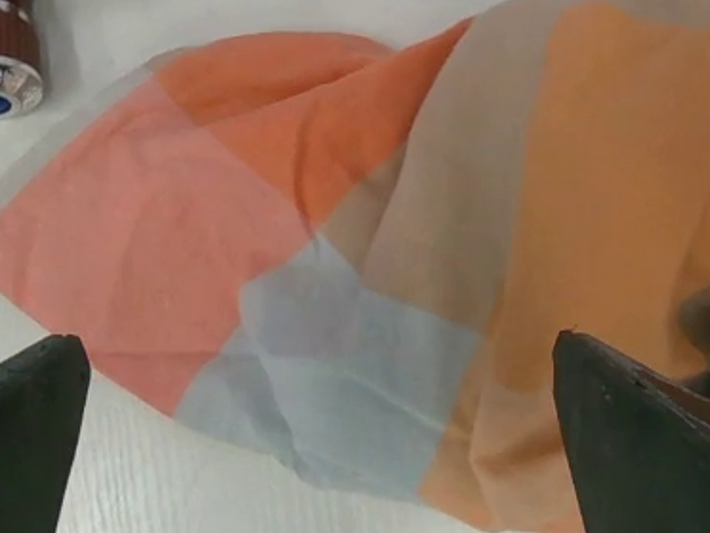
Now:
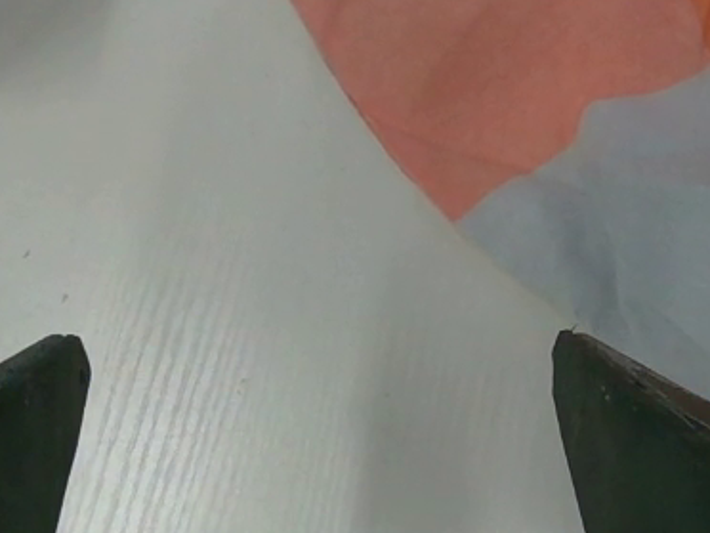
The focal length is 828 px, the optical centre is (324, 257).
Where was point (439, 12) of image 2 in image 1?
[99, 252]
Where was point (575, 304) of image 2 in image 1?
[279, 457]
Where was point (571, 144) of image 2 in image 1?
[240, 320]
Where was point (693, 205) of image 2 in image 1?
[316, 371]
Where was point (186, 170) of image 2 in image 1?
out of view
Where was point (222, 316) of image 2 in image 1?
out of view
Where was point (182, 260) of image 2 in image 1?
out of view
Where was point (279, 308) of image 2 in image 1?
out of view
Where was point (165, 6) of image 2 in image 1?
out of view
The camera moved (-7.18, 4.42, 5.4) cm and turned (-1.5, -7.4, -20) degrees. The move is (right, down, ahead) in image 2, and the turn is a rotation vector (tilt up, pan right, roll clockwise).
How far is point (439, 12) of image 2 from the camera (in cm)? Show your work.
Match in image 1: (99, 252)
Lens distortion: small
With the camera's turn undone = (99, 252) rotated by (1.5, 7.4, 20) degrees = (227, 174)
Disparity in x = 227 - 439 = -212 px
Pixels from centre = 227 - 324 = -97 px
Depth = (focal length * move right - pixels from centre * move ahead) / disparity = (828 * (-7.18) - (-97) * 5.4) / (-212) = (-5945.04 - (-523.8)) / (-212) = -5421.24 / (-212) = 25.6 cm
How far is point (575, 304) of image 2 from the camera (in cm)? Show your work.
Match in image 1: (279, 457)
Lens distortion: small
With the camera's turn undone = (279, 457) rotated by (1.5, 7.4, 20) degrees = (322, 425)
Disparity in x = 322 - 575 = -253 px
Pixels from centre = 322 - 324 = -2 px
Depth = (focal length * move right - pixels from centre * move ahead) / disparity = (828 * (-7.18) - (-2) * 5.4) / (-253) = (-5945.04 - (-10.8)) / (-253) = -5934.24 / (-253) = 23.5 cm
